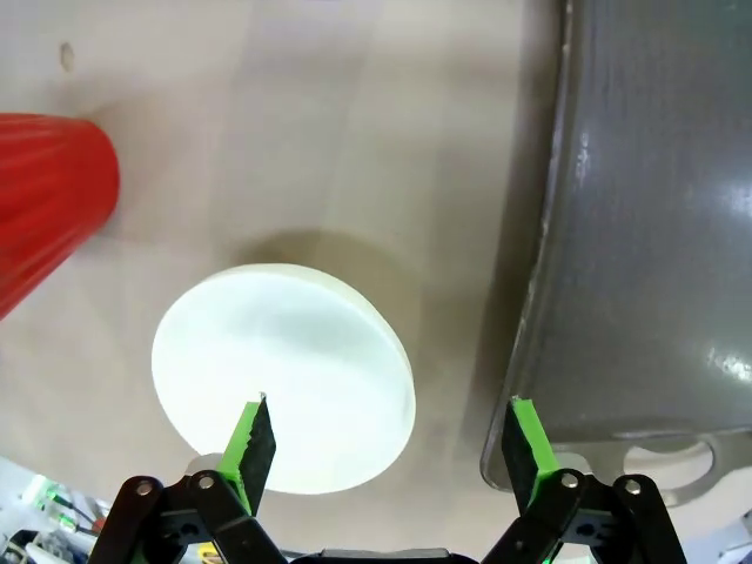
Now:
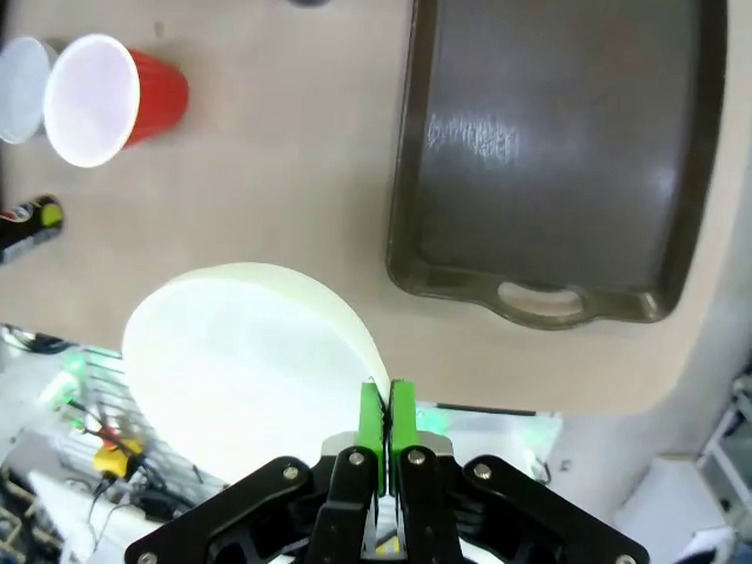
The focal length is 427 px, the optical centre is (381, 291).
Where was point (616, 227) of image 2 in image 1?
out of view
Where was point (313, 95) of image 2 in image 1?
[348, 177]
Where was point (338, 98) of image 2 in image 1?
[399, 182]
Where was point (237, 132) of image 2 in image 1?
[210, 242]
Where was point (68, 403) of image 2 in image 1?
[54, 499]
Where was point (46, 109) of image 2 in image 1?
out of view
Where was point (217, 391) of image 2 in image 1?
out of view
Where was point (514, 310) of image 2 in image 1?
hidden
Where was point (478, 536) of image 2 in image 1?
on the gripper
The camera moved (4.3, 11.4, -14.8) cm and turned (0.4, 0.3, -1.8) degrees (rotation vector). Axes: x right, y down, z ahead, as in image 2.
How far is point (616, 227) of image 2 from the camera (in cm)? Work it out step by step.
In image 1: out of view, so can't triangulate
Depth by eye ≈ 34.7 cm
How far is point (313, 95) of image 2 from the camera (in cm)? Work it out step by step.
In image 1: (348, 177)
Lens distortion: too large to triangulate
Depth by eye ≈ 32.5 cm
